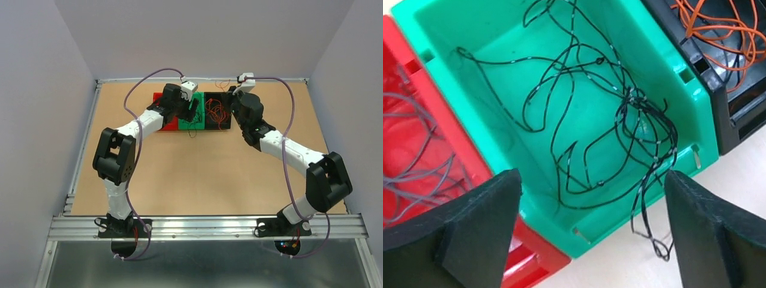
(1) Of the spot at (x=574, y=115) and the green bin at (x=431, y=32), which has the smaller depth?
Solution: The green bin at (x=431, y=32), I think.
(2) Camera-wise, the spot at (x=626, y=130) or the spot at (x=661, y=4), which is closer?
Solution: the spot at (x=661, y=4)
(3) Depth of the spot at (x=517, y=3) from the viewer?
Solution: Estimated at 9.2 inches.
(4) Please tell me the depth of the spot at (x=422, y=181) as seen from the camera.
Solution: 10.3 inches from the camera.
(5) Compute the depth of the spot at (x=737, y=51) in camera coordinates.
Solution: Its depth is about 9.7 inches.
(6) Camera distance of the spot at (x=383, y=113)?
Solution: Roughly 10.4 inches from the viewpoint.
